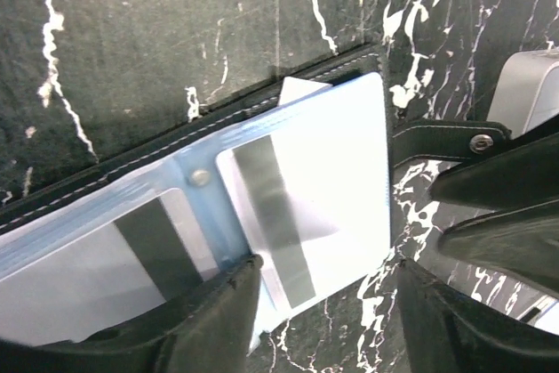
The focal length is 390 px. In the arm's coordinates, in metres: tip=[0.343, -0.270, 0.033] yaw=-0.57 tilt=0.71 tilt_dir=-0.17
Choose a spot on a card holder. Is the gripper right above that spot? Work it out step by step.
Card holder: at (77, 182)
Where the gripper would land: (309, 249)
Offset right in the image ≈ -0.066 m
Offset up in the image ≈ 0.051 m
Image right, in the arm's axes = (cos(yaw), sin(yaw)) = (cos(-0.57), sin(-0.57)) = (0.842, -0.540)
Image up, in the arm's axes = (-sin(yaw), cos(yaw)) = (0.540, 0.842)
Move = offset right * image right + offset up * image up = -0.066 * (0.842, -0.540) + 0.051 * (0.540, 0.842) = (-0.028, 0.079) m
Goal = tip + move = (0.343, -0.270) + (-0.028, 0.079) = (0.315, -0.191) m
Distance to move = sqrt((-0.028)^2 + 0.079^2) = 0.084 m
Lined up (within 0.02 m)? 0.084 >= 0.02, so no
